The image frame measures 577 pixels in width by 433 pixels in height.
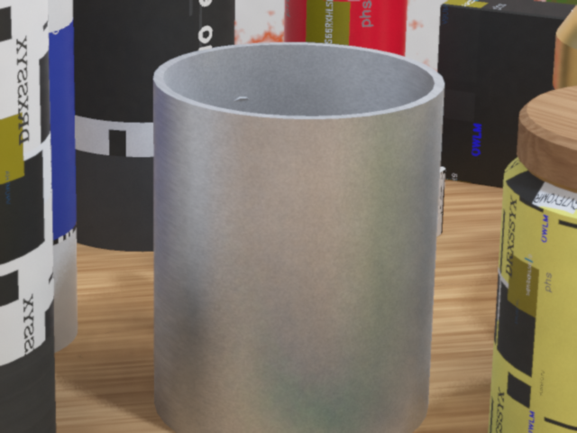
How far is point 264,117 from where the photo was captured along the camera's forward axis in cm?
56.0

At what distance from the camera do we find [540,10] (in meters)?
0.831

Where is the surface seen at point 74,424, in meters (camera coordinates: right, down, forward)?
(-0.069, 0.067, 0.617)

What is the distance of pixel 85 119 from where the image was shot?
75.6 cm

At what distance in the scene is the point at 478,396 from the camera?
0.644 m

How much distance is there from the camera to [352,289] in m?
0.580

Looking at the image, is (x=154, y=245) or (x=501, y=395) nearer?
(x=501, y=395)

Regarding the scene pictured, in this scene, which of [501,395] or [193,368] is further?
[193,368]

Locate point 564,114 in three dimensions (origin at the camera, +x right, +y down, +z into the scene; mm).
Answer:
(78, -29, 543)

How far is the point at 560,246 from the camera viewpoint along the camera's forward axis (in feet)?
1.722

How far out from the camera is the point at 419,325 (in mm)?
606

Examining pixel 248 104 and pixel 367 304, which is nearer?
pixel 367 304

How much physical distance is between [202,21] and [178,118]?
17.6cm

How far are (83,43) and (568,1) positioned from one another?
203.4 centimetres

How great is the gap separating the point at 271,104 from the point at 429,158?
0.260 feet

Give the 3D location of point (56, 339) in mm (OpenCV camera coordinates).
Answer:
(-81, 43, 670)

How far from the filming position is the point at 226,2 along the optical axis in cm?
75.8

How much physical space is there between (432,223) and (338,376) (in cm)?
5.7

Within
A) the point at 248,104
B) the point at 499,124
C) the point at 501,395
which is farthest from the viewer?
the point at 499,124

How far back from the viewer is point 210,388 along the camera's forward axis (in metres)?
0.596

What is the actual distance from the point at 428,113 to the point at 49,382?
0.142 metres

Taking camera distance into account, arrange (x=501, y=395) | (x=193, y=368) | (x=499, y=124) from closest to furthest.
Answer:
(x=501, y=395) → (x=193, y=368) → (x=499, y=124)

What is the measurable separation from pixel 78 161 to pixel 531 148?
0.904ft
